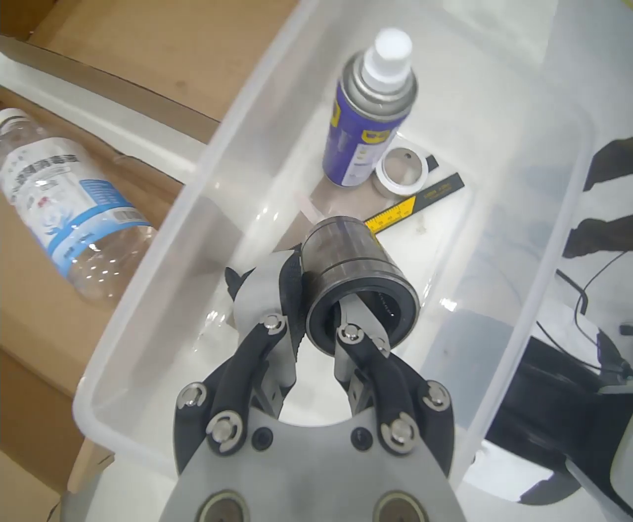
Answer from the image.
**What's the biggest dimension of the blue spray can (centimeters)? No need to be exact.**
11 cm

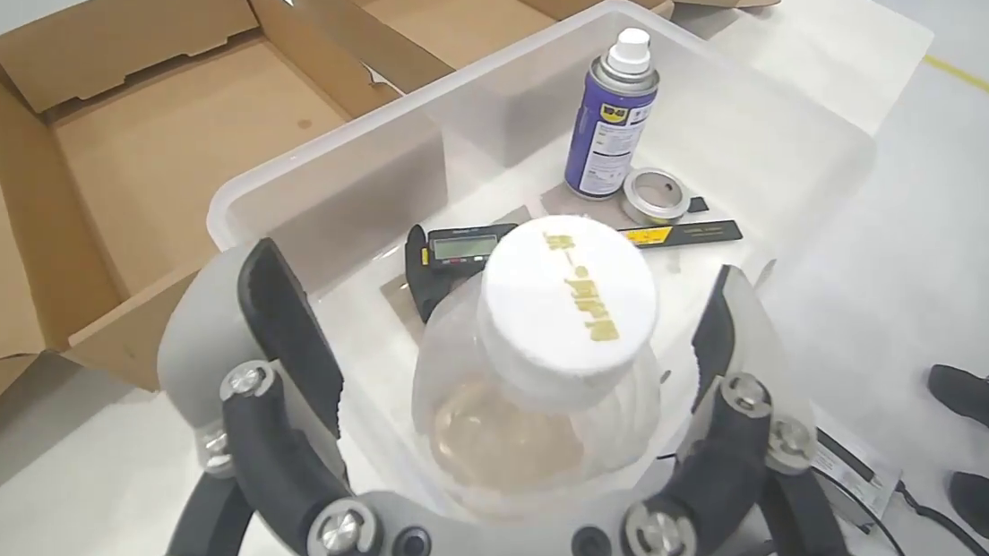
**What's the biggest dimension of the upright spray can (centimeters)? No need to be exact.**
12 cm

